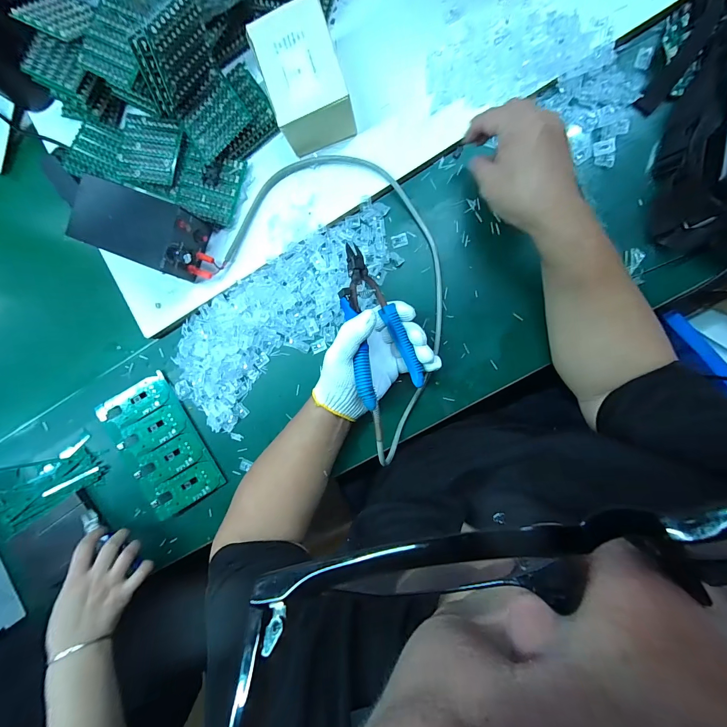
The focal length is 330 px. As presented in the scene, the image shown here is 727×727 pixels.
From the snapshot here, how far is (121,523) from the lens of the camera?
1.577ft

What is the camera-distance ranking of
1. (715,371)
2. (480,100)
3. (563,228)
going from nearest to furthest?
(563,228), (480,100), (715,371)

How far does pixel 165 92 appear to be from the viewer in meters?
0.38

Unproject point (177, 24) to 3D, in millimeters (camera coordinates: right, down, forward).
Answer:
(-195, -355, 342)

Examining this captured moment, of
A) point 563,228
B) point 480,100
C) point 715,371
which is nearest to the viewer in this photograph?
point 563,228

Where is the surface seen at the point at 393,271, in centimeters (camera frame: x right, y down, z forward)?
(3.9, -12.2, 43.2)

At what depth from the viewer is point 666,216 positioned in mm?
379

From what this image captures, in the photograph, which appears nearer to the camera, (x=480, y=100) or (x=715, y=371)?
(x=480, y=100)

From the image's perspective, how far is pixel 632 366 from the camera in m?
0.34

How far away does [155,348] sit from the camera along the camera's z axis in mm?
474

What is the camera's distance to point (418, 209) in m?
0.42

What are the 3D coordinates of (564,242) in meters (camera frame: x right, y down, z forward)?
(0.193, -0.116, 0.314)

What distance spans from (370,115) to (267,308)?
28.1 cm

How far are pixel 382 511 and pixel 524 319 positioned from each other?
28.9 centimetres

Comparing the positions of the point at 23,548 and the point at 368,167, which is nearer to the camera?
the point at 368,167

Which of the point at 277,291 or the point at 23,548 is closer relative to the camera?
the point at 277,291

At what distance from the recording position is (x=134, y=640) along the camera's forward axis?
1.377ft

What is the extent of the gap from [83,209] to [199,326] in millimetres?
184

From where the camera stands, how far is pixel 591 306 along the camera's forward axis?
1.091ft

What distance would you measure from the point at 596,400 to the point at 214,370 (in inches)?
18.89

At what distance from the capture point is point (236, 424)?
0.46 meters

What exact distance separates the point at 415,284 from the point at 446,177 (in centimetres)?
14.0

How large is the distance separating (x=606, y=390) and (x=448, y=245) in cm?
25.0
